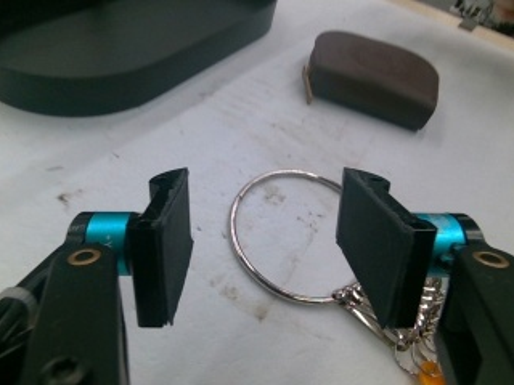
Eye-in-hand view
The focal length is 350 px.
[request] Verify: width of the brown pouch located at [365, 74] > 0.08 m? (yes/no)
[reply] Yes.
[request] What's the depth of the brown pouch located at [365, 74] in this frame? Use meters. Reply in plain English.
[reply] The camera is 0.266 m from the brown pouch located at [365, 74].
